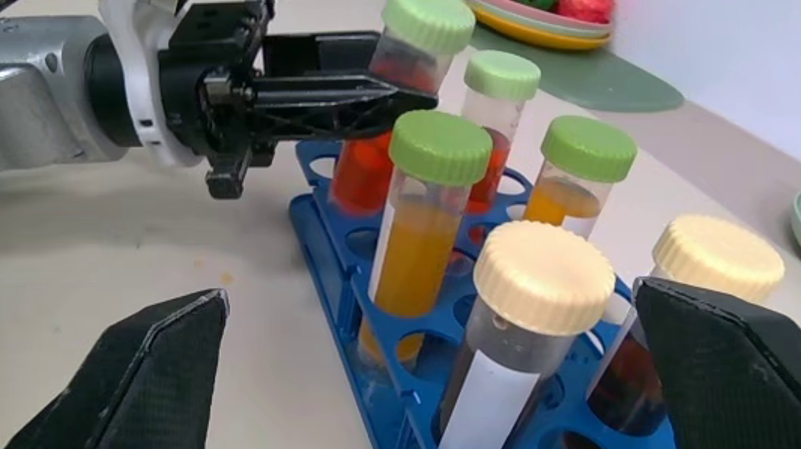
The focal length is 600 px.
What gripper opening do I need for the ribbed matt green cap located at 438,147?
About 3.2 centimetres.
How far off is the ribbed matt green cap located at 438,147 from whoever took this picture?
About 18.9 centimetres.
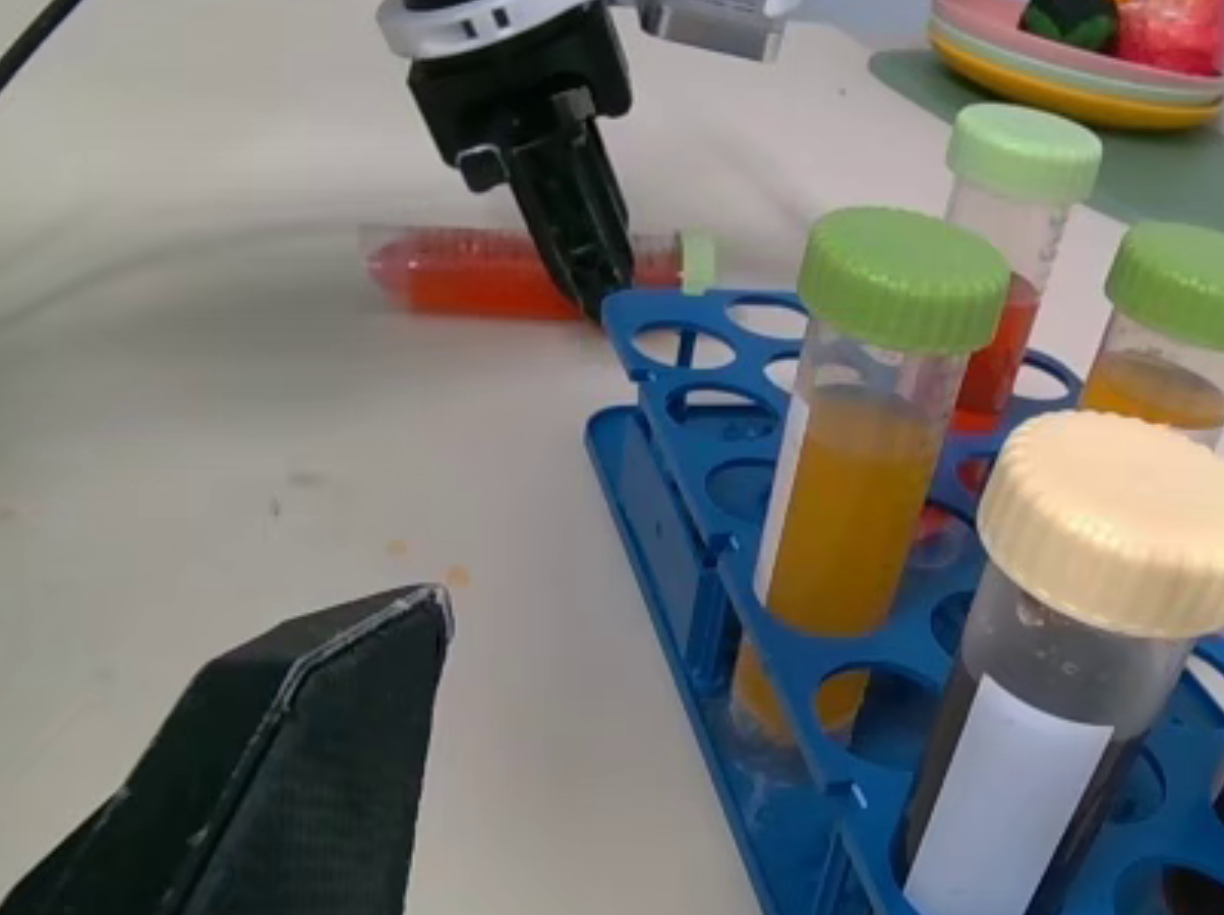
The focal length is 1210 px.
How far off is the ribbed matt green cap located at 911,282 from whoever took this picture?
About 18.7 centimetres.
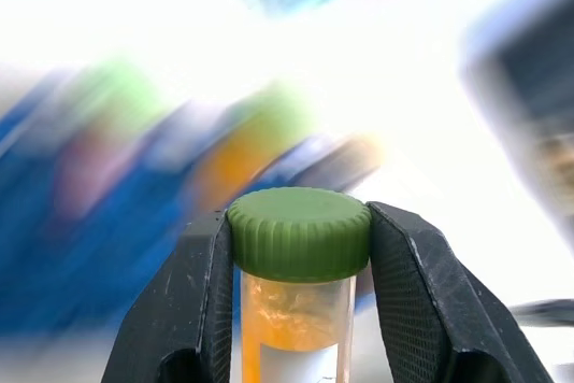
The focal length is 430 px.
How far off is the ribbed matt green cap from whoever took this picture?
About 8.6 centimetres.
